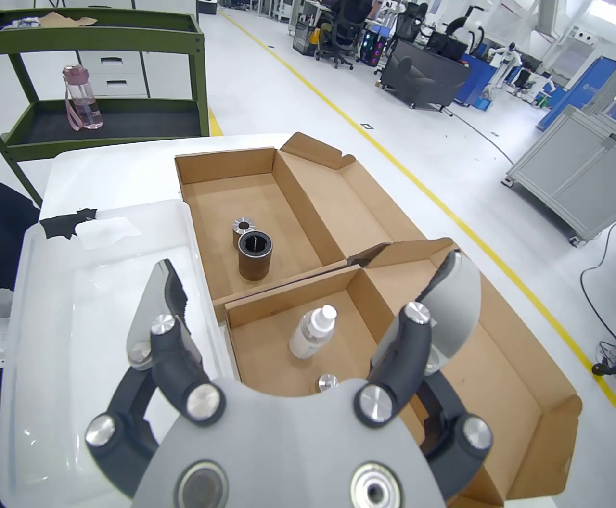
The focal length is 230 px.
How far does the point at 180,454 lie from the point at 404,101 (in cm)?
378.5

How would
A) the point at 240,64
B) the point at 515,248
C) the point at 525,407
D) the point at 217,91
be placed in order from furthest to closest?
the point at 240,64 > the point at 217,91 > the point at 515,248 > the point at 525,407

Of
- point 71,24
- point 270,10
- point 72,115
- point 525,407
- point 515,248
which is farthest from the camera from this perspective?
point 270,10

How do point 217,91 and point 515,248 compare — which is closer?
point 515,248

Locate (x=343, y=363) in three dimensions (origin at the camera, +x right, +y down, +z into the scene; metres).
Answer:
(0.060, 0.175, 0.329)

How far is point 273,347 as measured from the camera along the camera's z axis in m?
0.326

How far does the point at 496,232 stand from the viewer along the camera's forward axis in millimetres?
1634

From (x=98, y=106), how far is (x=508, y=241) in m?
2.502

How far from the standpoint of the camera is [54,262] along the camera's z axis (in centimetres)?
29.6

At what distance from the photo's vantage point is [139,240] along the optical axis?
0.351m

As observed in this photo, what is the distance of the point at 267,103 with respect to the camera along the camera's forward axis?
208.4 cm

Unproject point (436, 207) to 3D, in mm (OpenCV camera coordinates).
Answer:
(981, -264, 1653)

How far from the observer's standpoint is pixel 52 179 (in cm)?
42.9

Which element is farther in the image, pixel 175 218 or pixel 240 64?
pixel 240 64

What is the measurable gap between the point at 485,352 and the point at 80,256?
64.6cm

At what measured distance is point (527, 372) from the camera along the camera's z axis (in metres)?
0.344

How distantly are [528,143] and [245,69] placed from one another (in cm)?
404.4

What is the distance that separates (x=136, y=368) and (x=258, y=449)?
0.057 m

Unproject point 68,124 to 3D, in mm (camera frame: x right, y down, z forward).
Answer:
(-869, -439, 785)

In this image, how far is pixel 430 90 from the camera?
8.831 ft

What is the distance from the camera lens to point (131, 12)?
694 mm

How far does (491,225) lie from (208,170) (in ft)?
6.594

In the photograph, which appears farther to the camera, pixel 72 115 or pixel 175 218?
pixel 72 115
